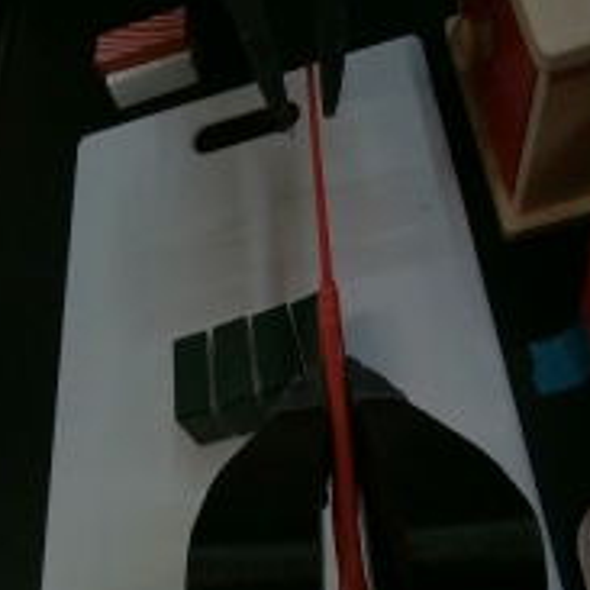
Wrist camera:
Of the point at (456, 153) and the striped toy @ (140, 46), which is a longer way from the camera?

The striped toy @ (140, 46)

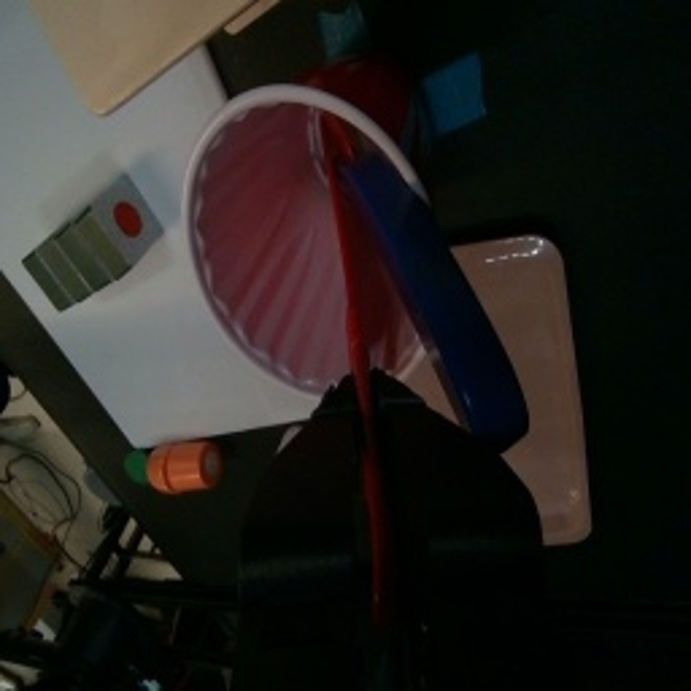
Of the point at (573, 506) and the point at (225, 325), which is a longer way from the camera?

The point at (573, 506)

